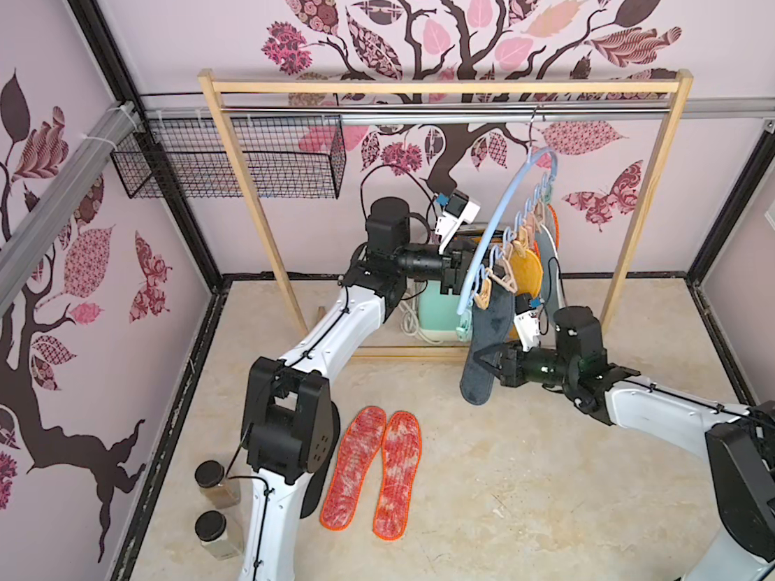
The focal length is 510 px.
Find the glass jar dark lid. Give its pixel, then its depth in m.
(221, 491), 0.823 m
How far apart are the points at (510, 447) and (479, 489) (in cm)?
10.2
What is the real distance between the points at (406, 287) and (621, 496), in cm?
53.4
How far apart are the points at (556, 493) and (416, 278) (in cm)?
45.3
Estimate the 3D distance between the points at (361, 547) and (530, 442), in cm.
35.8
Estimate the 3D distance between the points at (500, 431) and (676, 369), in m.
0.407
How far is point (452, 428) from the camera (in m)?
0.988
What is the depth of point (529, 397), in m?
1.023
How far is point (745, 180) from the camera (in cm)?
104.7
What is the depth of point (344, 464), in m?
0.930
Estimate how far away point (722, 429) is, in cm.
50.2
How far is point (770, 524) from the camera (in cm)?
46.8
